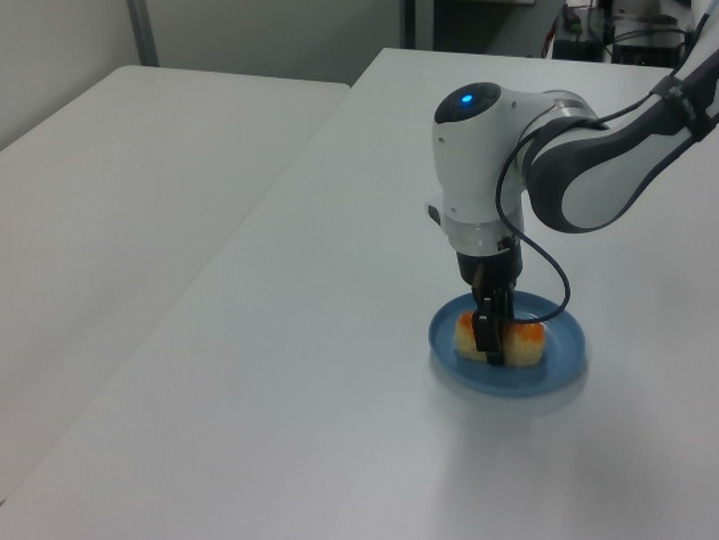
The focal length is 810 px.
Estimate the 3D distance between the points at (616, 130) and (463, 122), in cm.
14.4
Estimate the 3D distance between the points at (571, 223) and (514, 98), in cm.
14.3
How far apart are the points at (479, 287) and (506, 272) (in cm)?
3.6
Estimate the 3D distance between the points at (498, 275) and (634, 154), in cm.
22.7
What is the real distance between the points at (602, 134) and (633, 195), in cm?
6.6
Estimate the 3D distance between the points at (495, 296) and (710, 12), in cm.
37.0
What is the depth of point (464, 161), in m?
0.827
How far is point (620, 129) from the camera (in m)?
0.756
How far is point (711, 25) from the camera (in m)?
0.740
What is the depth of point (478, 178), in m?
0.836
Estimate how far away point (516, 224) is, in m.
0.890
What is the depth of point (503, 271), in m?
0.922
